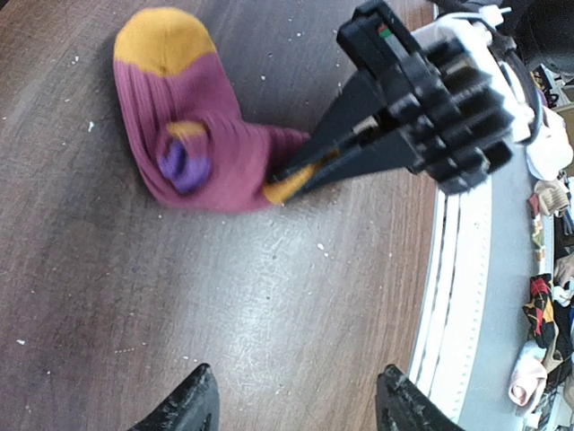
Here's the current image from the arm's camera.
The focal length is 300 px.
closer to camera (the spot at pixel [226, 300] vs the red sock @ [193, 135])	The red sock @ [193, 135].
far object the spot at pixel [420, 188] vs the spot at pixel [424, 167]	The spot at pixel [420, 188].
depth at the spot at pixel [163, 77]	5.6 in.
the spot at pixel [421, 20] depth estimate	12.9 in.
dist the spot at pixel [421, 20] to the spot at pixel [226, 300]	16.7 in.
